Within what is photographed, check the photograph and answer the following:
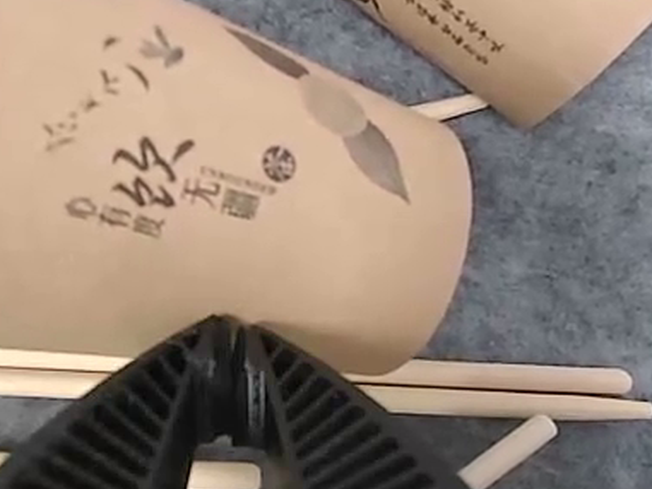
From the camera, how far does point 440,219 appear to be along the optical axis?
0.436ft

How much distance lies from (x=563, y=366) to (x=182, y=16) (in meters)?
0.117

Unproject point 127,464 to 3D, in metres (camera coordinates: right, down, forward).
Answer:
(-0.025, 0.027, 0.096)

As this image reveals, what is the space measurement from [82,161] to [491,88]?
10.8cm

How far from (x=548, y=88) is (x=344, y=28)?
57 mm

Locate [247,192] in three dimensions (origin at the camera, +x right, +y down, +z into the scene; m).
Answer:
(-0.012, -0.008, 0.115)

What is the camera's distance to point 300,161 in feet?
0.391

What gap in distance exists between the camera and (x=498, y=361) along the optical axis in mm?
179

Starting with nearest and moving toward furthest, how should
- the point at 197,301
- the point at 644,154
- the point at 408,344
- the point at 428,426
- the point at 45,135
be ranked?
the point at 45,135 → the point at 197,301 → the point at 408,344 → the point at 428,426 → the point at 644,154

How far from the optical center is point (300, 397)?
10.9 centimetres

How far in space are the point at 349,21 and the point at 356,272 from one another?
3.77 inches

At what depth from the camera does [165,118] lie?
108 mm

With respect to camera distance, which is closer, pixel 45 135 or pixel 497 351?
pixel 45 135

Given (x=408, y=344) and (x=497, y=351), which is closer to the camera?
(x=408, y=344)

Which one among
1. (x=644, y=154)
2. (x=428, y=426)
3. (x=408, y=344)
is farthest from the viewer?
(x=644, y=154)

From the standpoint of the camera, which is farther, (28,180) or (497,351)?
(497,351)

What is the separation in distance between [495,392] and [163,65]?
0.348 ft

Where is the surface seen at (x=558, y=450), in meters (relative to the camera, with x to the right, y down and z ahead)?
(0.050, 0.044, 0.175)

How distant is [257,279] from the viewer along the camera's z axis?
4.80 inches

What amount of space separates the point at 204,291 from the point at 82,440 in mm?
31

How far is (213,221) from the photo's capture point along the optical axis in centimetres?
11.4

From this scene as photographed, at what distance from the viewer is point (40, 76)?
0.099 meters

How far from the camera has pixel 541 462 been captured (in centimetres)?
17.4
